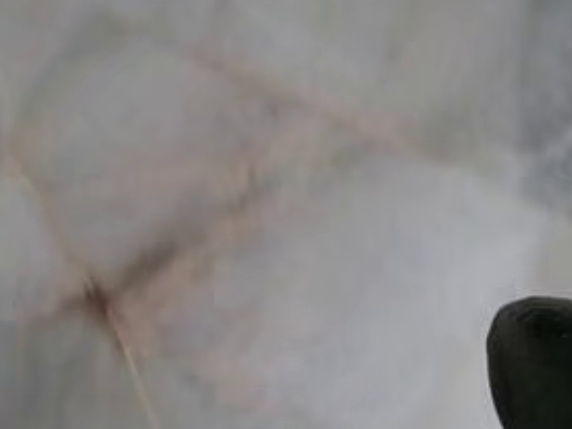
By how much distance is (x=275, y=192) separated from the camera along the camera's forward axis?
69.0 centimetres

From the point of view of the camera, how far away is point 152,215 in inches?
26.69

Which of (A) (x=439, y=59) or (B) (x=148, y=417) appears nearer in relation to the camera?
(B) (x=148, y=417)

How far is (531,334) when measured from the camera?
103 mm

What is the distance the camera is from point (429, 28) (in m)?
0.730

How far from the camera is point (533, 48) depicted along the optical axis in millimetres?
732

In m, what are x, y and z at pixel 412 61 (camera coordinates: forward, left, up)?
(0.722, -0.100, 0.123)

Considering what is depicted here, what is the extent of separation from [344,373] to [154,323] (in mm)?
153

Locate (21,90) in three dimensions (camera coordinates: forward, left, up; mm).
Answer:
(694, 223, 105)

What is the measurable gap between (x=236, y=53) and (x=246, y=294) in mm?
202

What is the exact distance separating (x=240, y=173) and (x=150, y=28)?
148 millimetres

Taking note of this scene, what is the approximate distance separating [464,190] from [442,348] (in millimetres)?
127

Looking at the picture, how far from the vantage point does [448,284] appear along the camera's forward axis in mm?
684

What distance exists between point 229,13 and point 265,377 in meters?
0.304

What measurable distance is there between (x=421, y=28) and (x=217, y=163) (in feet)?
0.661

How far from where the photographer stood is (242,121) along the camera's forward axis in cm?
70.1

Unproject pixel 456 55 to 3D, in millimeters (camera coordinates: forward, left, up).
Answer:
(726, -135, 127)

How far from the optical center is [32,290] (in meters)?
0.657

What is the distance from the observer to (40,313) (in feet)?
2.144
